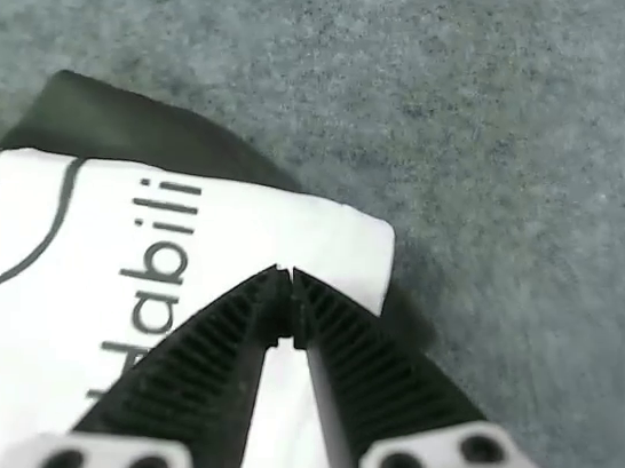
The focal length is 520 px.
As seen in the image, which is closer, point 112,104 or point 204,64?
point 112,104

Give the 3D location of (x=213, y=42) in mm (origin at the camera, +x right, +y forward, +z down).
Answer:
(-39, 203, -75)

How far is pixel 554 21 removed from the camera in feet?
0.732

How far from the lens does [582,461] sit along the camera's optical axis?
0.725 ft

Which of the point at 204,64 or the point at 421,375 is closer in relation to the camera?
the point at 421,375

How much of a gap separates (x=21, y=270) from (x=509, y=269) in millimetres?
180

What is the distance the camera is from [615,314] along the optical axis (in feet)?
0.743

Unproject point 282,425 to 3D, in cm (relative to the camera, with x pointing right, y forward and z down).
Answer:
(-0.9, 16.2, 5.8)

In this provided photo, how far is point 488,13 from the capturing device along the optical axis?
0.219 m

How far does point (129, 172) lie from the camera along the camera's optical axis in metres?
0.155

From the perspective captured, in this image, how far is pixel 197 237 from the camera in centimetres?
15.7

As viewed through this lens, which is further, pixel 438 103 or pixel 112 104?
pixel 438 103

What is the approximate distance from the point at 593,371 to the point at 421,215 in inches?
3.96

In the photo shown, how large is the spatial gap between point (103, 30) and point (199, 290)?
111 mm

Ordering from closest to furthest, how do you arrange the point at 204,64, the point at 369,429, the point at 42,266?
the point at 369,429 → the point at 42,266 → the point at 204,64

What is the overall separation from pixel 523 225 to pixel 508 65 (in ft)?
0.227

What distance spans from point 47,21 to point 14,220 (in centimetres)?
8.6

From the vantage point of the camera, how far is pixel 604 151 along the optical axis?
22.7cm

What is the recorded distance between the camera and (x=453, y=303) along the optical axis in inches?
8.49

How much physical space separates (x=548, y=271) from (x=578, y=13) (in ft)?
0.377

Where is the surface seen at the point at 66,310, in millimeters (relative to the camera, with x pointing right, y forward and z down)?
(-70, 152, 22)

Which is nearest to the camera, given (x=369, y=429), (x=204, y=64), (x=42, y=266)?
(x=369, y=429)

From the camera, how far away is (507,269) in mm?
219
